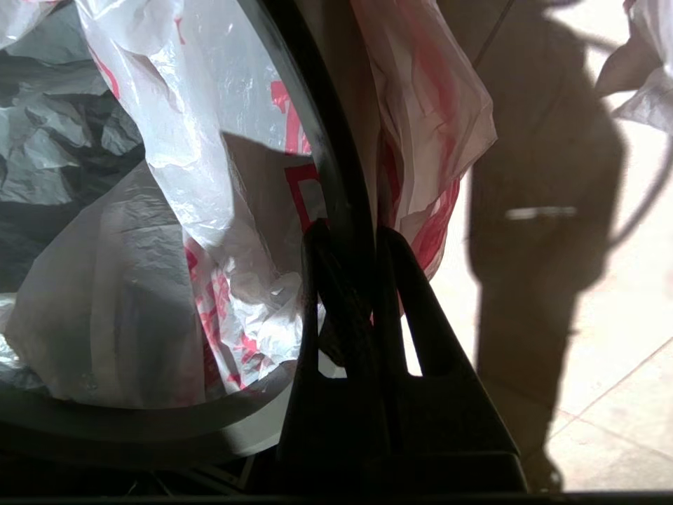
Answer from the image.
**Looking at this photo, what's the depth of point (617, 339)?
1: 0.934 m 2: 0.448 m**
2

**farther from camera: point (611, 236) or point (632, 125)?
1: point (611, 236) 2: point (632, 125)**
1

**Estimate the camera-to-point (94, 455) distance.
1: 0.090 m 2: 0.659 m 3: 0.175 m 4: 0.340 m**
3

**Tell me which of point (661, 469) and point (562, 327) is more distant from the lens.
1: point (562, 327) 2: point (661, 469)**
2

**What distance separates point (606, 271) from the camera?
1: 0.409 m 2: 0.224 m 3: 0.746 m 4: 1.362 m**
1

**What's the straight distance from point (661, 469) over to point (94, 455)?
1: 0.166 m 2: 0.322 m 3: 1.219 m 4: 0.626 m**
4

